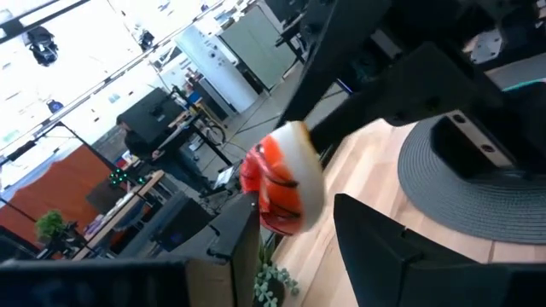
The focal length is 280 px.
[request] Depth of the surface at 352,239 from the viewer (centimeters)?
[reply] 8.7 centimeters.
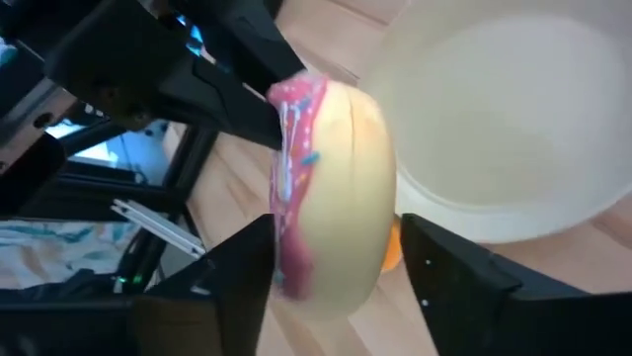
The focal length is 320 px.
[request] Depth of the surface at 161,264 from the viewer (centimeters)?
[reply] 57.5 centimeters.
